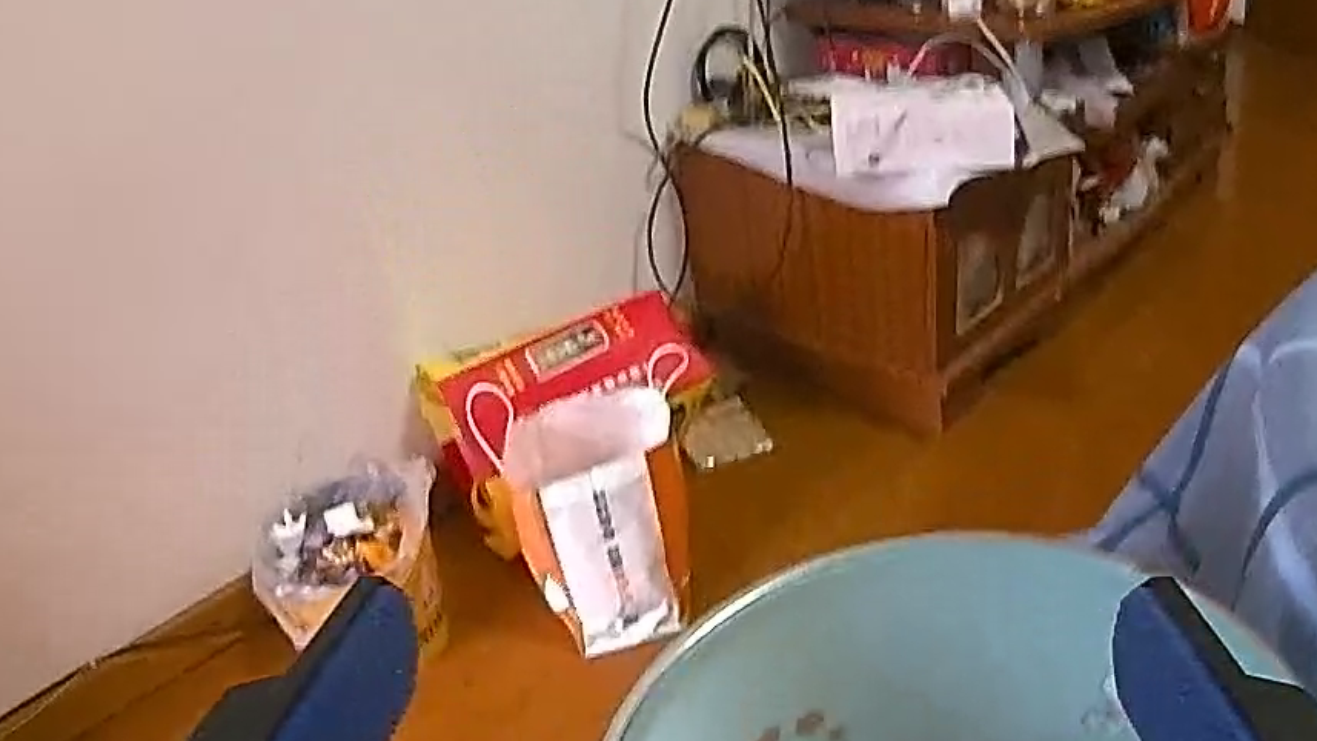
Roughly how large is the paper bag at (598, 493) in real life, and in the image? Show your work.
Physical size: about 30.2 cm
Endpoints: (577, 397), (632, 646)
Size in pixels = sqrt((632 - 577)^2 + (646 - 397)^2) = 255 px
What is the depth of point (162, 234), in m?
0.948
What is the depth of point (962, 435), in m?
1.393
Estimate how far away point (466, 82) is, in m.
1.206
